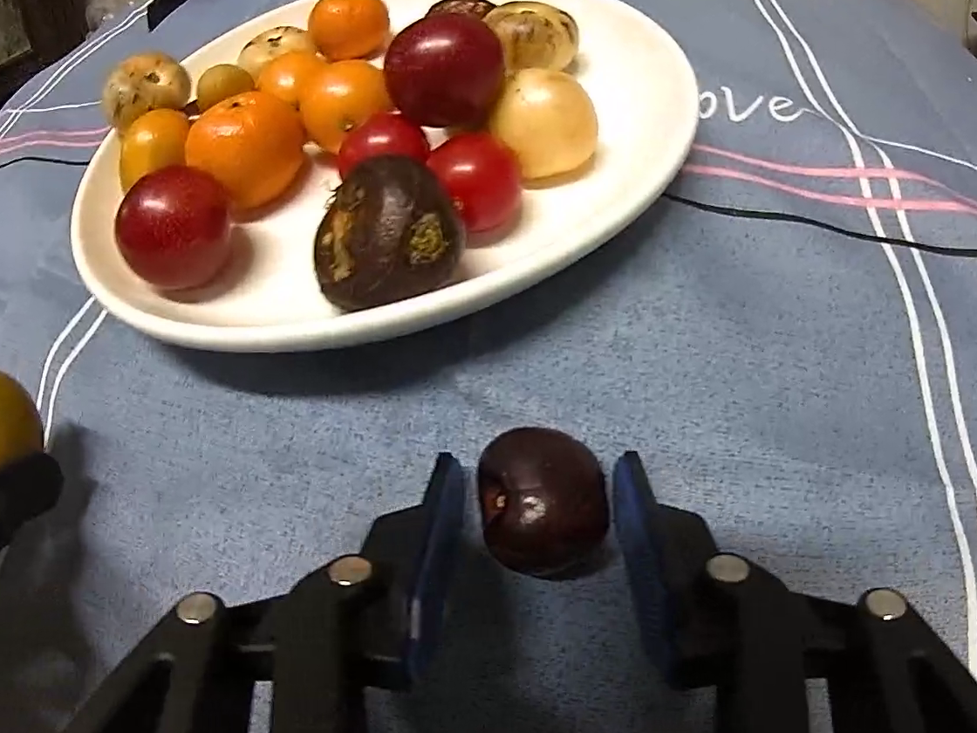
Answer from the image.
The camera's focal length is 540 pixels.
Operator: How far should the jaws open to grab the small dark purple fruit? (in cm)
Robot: 2.7 cm
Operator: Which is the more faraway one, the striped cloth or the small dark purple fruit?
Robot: the striped cloth
